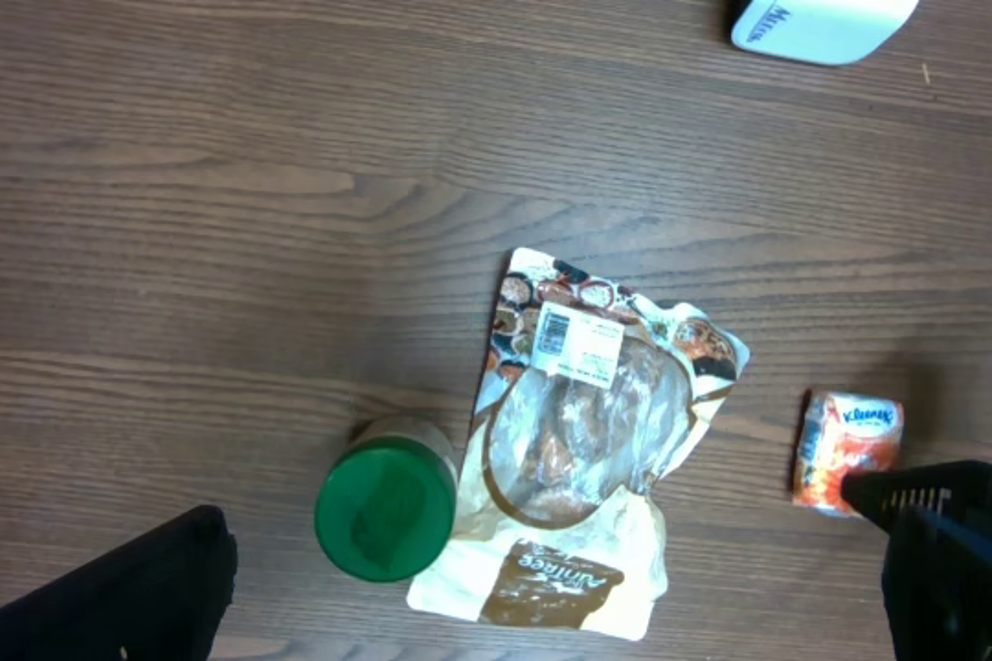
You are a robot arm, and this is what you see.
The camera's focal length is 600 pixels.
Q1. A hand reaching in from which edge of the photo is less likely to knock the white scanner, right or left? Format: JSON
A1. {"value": "left"}

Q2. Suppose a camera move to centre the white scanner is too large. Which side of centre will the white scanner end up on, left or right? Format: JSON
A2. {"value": "left"}

